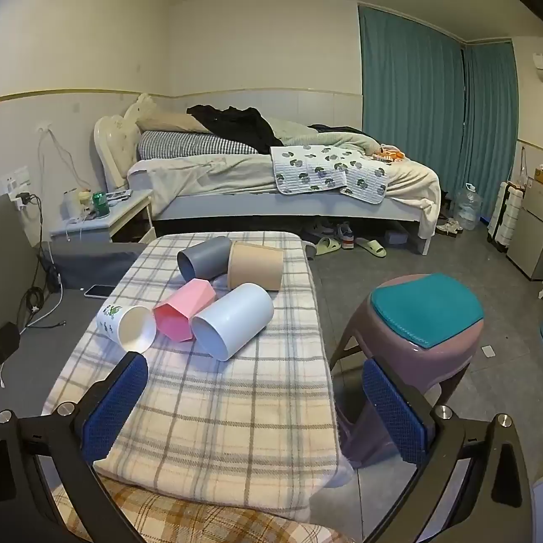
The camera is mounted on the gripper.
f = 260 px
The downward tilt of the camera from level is 33°.
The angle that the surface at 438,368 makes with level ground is 78°.
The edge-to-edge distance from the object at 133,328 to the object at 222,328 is 2.9in.
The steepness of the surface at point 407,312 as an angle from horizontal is 1°.
